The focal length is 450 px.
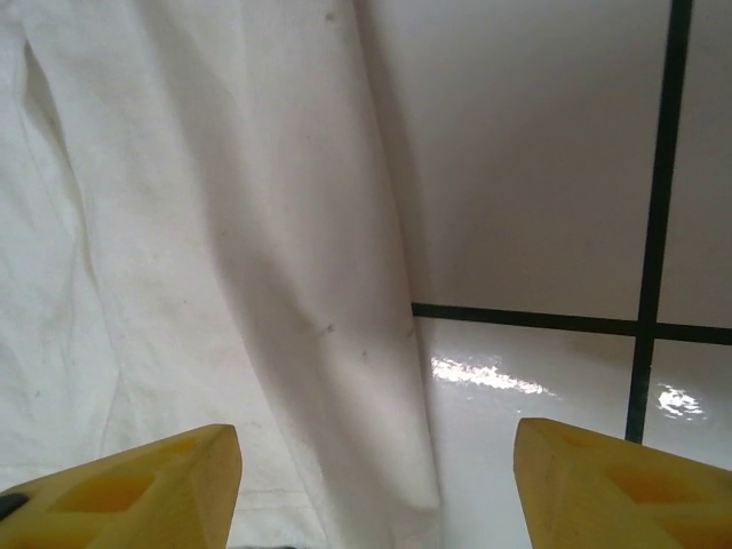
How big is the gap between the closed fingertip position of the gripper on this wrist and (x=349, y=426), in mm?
56

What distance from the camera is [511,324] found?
12.0 centimetres

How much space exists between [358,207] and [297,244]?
23mm

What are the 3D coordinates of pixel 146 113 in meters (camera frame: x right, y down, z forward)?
(-0.074, -0.056, 0.151)

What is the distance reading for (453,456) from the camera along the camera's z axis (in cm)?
13.5

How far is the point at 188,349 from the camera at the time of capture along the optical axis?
0.551 feet

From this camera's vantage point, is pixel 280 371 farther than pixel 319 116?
Yes

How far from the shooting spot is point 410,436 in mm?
139

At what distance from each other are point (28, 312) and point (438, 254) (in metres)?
0.19

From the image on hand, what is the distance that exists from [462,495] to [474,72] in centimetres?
12.0

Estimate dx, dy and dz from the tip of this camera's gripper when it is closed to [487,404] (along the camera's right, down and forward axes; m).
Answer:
(0.032, 0.001, 0.034)

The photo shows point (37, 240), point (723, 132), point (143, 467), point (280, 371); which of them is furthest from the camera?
point (37, 240)

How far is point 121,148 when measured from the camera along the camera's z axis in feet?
0.52

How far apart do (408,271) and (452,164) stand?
3.2 centimetres

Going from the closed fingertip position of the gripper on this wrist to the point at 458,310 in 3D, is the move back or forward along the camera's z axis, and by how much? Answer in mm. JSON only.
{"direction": "forward", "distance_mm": 32}

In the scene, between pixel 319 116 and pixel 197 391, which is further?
pixel 197 391

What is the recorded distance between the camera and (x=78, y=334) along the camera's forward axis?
191 millimetres

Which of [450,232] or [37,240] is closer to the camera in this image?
[450,232]

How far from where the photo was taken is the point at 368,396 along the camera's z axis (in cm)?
14.1

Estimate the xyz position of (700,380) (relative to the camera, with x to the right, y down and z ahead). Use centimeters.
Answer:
(7.9, 2.4, 10.5)

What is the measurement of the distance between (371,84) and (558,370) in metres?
0.09

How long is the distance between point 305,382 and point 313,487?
39 mm

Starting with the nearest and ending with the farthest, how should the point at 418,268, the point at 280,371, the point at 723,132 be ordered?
the point at 723,132 → the point at 418,268 → the point at 280,371

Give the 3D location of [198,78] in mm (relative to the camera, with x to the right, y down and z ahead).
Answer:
(-52, -63, 140)

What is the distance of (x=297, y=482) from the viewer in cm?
16.0

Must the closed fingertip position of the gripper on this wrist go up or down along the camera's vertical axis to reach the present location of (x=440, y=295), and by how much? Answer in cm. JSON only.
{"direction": "up", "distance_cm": 3.0}

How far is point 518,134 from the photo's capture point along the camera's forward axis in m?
0.11
